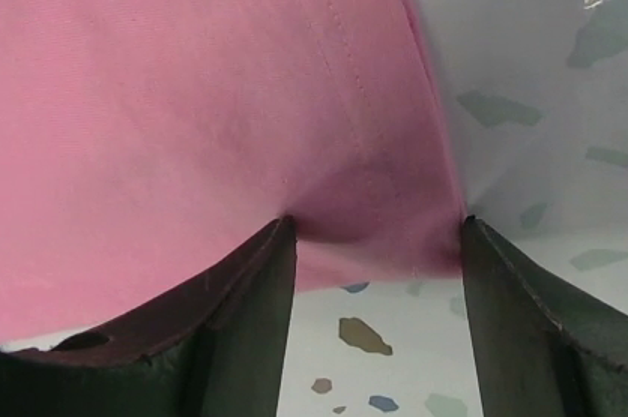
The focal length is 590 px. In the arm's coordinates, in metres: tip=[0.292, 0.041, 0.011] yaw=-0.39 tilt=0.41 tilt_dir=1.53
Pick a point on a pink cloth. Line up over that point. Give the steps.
Pink cloth: pixel (155, 54)
Where the gripper would land: (379, 225)
Gap right in the picture ≈ -0.052 m
Gap up in the picture ≈ 0.043 m
Picture right, in the arm's axes = (cos(yaw), sin(yaw)) = (cos(-0.39), sin(-0.39)) = (0.925, -0.380)
Picture up, in the arm's axes = (-sin(yaw), cos(yaw)) = (0.380, 0.925)
Move = gap right × picture right + gap up × picture up = -0.052 × (0.925, -0.380) + 0.043 × (0.380, 0.925) = (-0.032, 0.060) m
Target = tip + move = (0.292, 0.041) + (-0.032, 0.060) = (0.260, 0.101) m
Distance to move = √((-0.032)² + 0.060²) = 0.068 m
Already lined up (within 0.02 m)? 0.068 ≥ 0.02, so no
